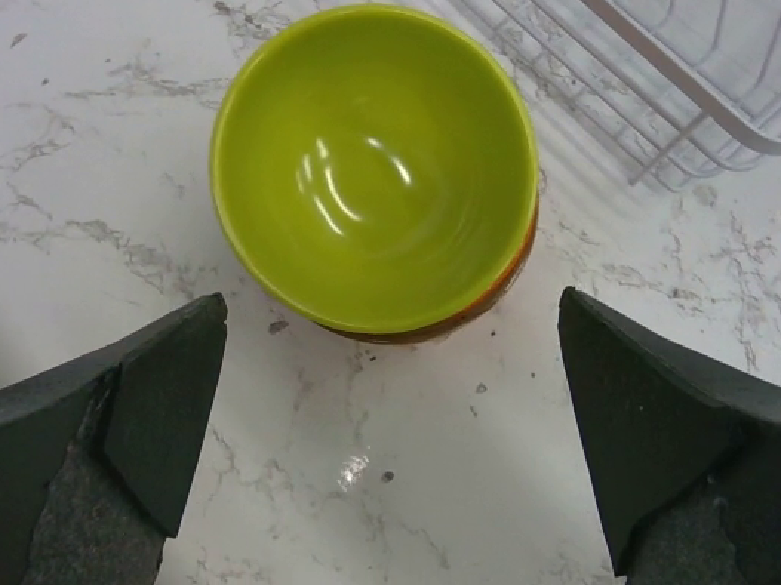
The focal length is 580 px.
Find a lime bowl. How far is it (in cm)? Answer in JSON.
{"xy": [374, 165], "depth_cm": 23.1}
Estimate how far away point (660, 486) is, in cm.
9.2
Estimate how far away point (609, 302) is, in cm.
30.4
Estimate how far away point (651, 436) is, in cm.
9.5
